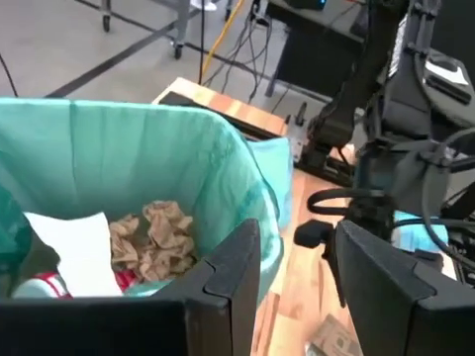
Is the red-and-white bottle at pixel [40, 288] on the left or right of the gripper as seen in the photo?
Left, I think.
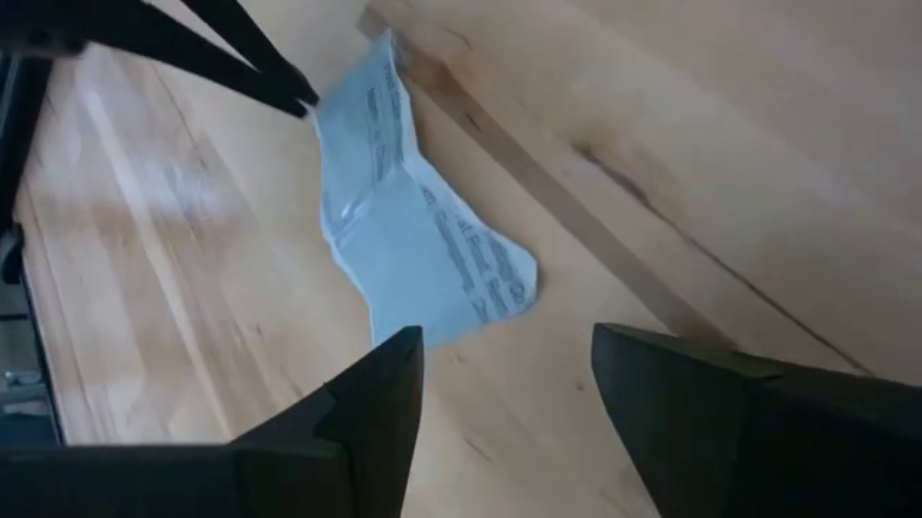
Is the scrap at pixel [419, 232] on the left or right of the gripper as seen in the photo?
Left, I think.
